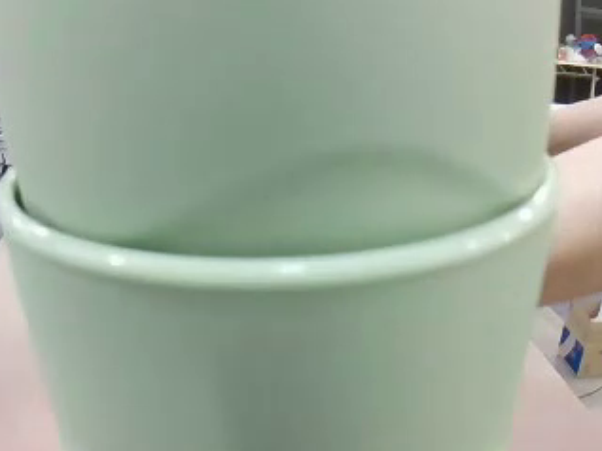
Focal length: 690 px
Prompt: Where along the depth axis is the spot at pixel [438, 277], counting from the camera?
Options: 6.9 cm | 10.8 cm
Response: 6.9 cm

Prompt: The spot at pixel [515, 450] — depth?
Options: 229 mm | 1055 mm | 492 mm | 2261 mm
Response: 492 mm

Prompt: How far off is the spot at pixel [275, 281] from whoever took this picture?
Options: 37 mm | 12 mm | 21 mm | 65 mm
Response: 65 mm

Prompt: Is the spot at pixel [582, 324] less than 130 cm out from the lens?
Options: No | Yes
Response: No

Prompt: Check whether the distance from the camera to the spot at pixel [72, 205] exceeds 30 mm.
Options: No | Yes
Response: Yes

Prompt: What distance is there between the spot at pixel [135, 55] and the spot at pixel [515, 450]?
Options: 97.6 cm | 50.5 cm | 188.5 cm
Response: 50.5 cm

